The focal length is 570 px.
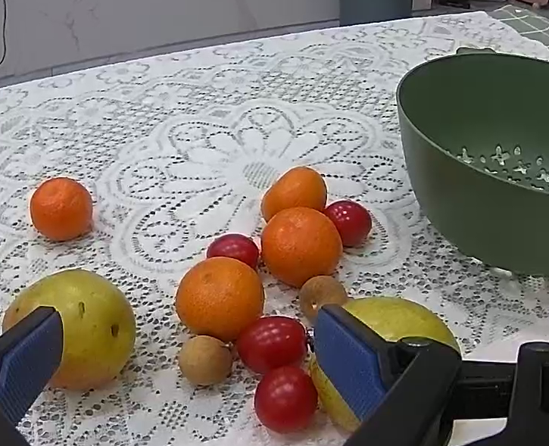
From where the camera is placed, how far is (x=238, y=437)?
0.847 feet

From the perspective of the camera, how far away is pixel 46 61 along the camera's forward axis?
1647 millimetres

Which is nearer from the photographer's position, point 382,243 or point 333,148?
point 382,243

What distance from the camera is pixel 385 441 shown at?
0.07 meters

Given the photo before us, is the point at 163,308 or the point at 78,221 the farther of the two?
the point at 78,221

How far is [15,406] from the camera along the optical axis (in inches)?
3.99

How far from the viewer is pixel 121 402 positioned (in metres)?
0.27

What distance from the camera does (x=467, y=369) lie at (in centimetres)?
10.5

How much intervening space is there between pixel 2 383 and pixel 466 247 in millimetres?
290

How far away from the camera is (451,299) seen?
12.87 inches

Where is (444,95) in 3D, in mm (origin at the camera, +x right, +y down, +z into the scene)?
(132, -94, 410)

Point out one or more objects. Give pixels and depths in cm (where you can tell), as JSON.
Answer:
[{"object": "lace tablecloth", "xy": [201, 146]}, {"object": "empty green colander bowl", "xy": [534, 161], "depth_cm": 42.8}]

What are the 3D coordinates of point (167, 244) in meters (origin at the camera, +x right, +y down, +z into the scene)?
(-0.071, 0.014, 0.372)

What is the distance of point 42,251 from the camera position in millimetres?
364

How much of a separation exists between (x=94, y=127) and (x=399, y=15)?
1.47 metres

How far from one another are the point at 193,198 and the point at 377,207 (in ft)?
0.44

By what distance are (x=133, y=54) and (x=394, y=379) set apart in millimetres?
1797

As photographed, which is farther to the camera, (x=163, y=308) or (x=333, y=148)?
(x=333, y=148)
